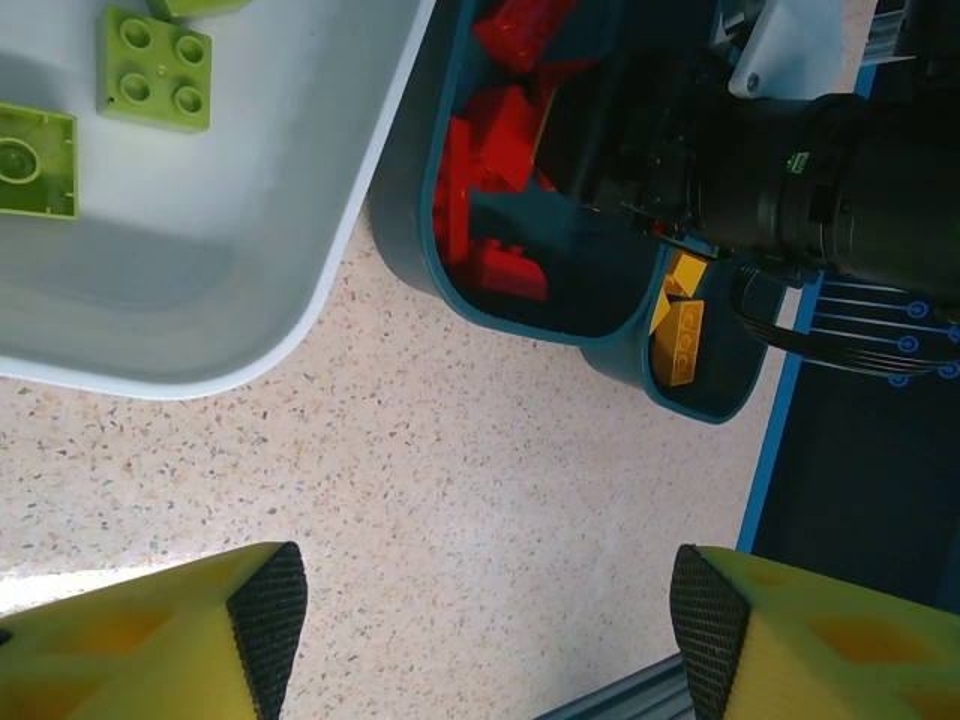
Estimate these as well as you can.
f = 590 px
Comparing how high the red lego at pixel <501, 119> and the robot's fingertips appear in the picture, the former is higher.
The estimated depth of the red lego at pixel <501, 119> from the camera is 27.5 centimeters.
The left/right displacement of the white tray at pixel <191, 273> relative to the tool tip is 11.8 centimeters to the left.
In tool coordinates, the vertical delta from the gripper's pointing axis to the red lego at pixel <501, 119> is 4.9 centimeters up.
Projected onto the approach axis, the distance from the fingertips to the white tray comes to 15.0 centimeters.
